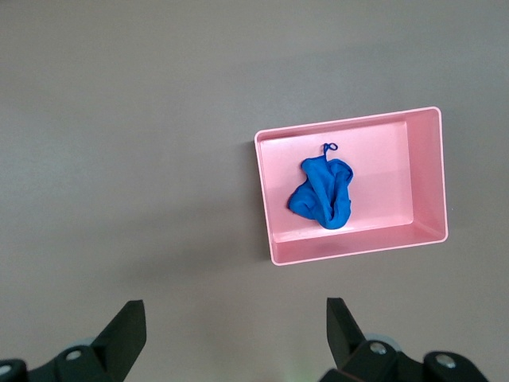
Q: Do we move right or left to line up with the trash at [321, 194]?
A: right
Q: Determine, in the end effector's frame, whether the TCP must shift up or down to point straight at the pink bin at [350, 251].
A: down
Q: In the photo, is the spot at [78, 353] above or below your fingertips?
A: below
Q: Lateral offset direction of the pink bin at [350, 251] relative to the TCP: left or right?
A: right
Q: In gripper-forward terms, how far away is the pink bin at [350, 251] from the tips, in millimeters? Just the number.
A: 395
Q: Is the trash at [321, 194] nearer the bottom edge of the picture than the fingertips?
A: no
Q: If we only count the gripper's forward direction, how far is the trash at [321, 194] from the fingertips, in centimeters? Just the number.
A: 41.0
